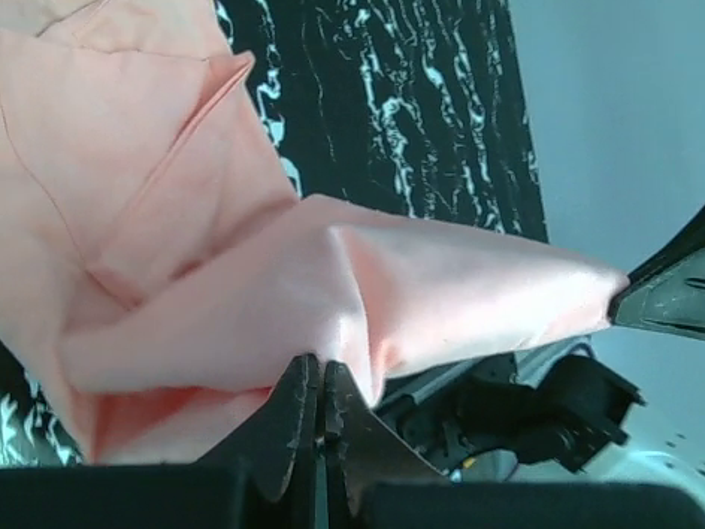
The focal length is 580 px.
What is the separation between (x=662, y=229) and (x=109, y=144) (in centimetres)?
63.3

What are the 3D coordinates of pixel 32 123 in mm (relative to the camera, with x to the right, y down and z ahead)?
(-165, -73, 297)

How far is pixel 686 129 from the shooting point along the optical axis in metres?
0.66

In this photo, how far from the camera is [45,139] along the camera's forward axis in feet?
0.99

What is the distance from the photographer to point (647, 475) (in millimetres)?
436

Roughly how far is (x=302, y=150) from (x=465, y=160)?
22.2 centimetres

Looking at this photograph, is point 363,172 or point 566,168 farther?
point 566,168

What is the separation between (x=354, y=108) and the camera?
1.608 ft

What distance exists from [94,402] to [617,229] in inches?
25.74

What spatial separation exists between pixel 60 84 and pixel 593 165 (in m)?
0.62

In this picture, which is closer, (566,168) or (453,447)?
(453,447)

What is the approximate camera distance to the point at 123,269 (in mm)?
319

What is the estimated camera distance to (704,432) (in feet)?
2.38

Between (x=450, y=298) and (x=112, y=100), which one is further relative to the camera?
(x=112, y=100)

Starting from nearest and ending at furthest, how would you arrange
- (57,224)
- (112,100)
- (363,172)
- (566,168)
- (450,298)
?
(450,298)
(57,224)
(112,100)
(363,172)
(566,168)

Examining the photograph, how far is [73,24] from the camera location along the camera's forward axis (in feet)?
1.03

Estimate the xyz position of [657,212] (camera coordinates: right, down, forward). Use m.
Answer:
(0.361, -0.060, 0.703)

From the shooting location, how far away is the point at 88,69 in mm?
319

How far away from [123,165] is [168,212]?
36 millimetres

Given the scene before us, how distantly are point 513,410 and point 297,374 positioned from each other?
41.7 centimetres

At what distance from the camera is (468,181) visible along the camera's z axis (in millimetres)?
607

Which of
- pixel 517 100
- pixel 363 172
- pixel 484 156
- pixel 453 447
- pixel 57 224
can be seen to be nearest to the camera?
pixel 57 224

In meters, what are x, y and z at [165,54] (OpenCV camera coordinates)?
(-0.114, -0.127, 0.355)
